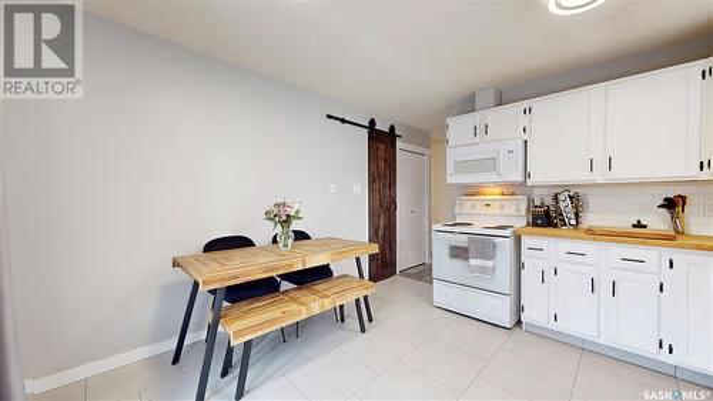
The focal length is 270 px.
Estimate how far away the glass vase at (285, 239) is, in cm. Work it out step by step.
Edge pixels: (285, 225), (285, 250)
True size ≈ 20.7 cm
Size in the image = 250 - 225 = 25 px
Distance from the camera = focal length × true size / size in the image = 270 × 20.7 / 25 = 223.6 cm
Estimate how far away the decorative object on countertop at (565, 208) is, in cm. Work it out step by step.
Edge pixels: (567, 188), (567, 228)
True size ≈ 36.7 cm
Size in the image = 228 - 188 = 40 px
Distance from the camera = focal length × true size / size in the image = 270 × 36.7 / 40 = 247.7 cm
